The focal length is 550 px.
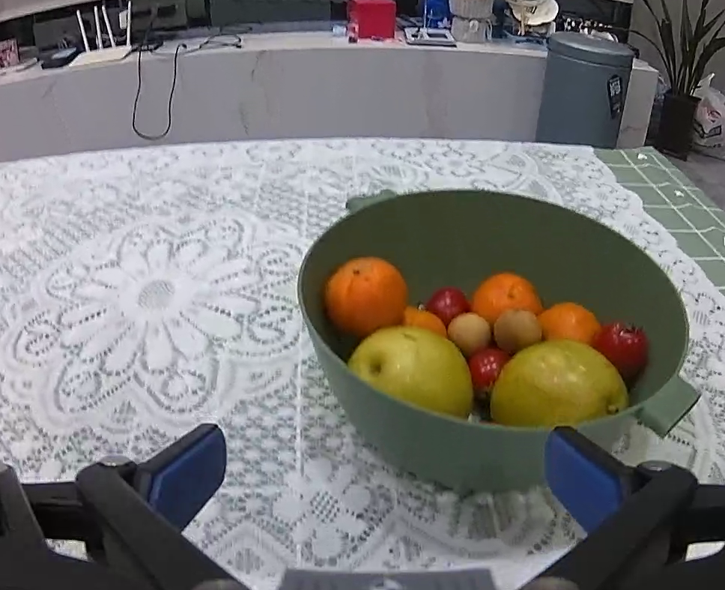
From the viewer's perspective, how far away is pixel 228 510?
258 millimetres

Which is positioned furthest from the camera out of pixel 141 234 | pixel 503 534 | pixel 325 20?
pixel 325 20

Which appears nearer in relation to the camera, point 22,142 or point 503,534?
point 503,534

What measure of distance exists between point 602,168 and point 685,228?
0.14 meters

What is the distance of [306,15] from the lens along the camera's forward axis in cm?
174.6

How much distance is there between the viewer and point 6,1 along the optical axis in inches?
60.17

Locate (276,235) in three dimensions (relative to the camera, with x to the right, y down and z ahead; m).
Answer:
(-0.071, -0.049, 0.464)

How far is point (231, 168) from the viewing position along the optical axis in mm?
574

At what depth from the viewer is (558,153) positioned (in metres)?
0.62

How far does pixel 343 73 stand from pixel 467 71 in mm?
370

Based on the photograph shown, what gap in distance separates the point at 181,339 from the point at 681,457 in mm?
320

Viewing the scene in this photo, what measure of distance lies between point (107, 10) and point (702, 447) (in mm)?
1966

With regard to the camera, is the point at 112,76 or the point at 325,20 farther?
the point at 325,20

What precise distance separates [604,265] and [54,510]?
0.32 metres

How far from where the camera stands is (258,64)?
1.54 meters

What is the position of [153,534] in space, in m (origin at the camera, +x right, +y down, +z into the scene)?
(-0.030, 0.033, 0.070)

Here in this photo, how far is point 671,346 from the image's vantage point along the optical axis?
0.817 ft

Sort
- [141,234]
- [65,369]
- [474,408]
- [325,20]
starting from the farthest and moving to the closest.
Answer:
[325,20]
[141,234]
[65,369]
[474,408]

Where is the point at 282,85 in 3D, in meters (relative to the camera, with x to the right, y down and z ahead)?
(-0.240, -0.621, 1.581)

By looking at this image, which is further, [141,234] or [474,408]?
[141,234]

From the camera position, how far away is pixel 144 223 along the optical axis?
0.49 meters

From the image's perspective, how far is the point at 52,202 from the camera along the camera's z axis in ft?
1.73

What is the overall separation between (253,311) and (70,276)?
0.17m
